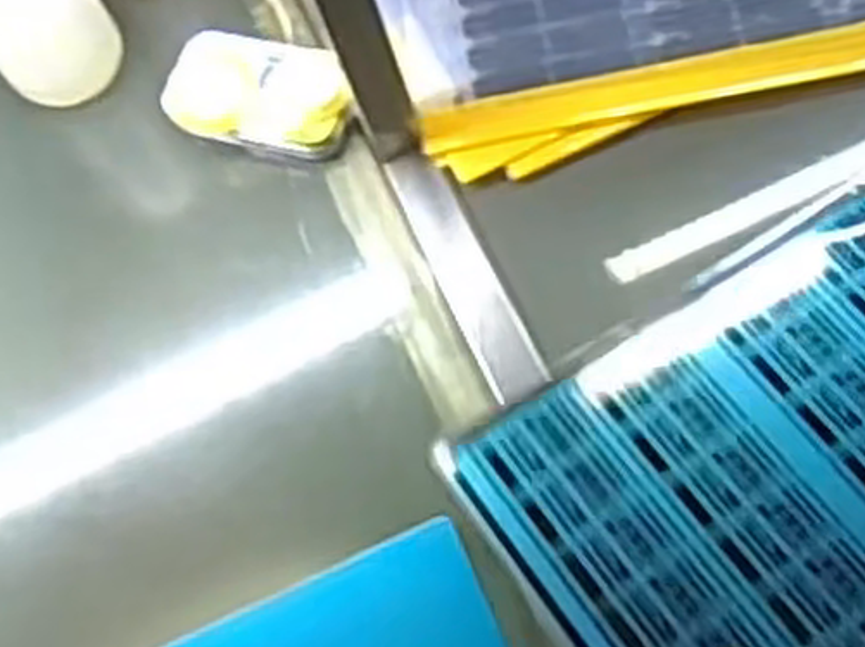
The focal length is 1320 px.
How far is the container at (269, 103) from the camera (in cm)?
79.6
